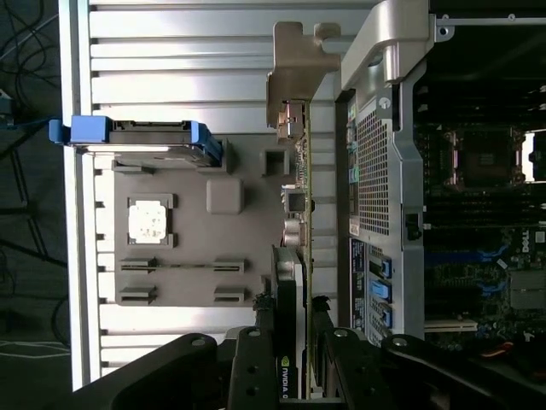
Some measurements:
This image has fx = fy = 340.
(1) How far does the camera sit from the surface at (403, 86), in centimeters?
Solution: 26.0 centimeters
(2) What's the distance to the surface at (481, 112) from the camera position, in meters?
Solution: 0.395 meters
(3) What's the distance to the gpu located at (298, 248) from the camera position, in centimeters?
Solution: 15.4 centimeters
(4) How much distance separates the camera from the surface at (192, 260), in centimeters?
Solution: 40.6 centimeters
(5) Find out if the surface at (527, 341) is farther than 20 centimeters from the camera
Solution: yes
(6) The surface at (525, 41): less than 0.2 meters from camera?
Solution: no
